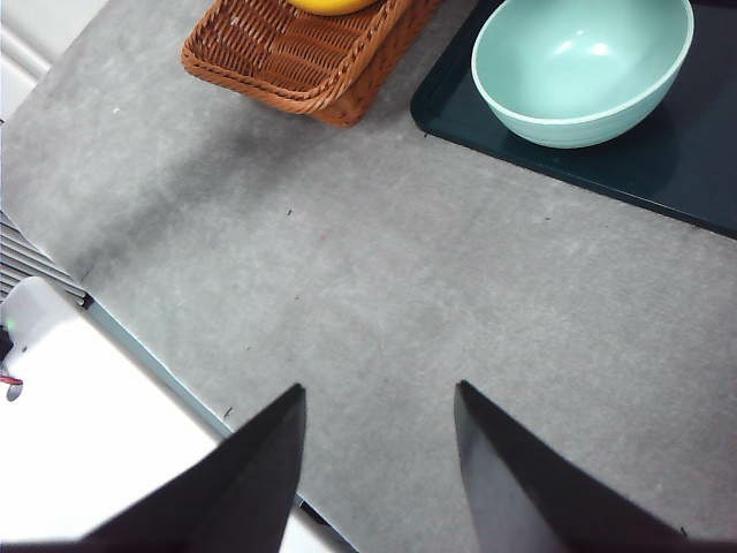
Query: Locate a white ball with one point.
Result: I don't see the white ball anywhere in the frame.
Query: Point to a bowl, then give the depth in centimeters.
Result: (582, 69), 36 cm
